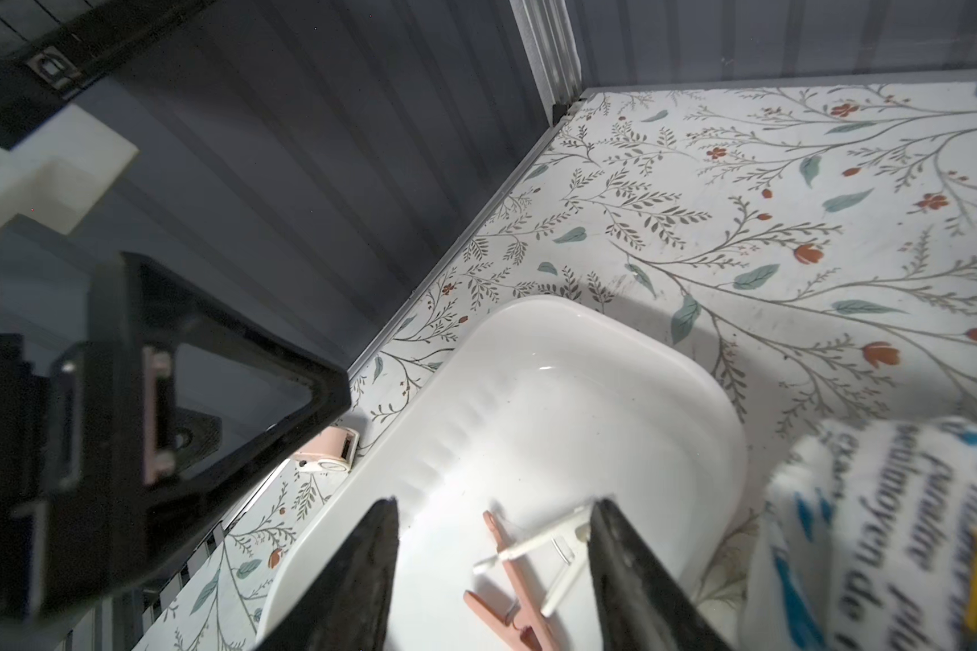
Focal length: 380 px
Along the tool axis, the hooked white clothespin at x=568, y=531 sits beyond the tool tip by 7.7 centimetres.
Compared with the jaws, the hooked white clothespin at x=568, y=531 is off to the right.
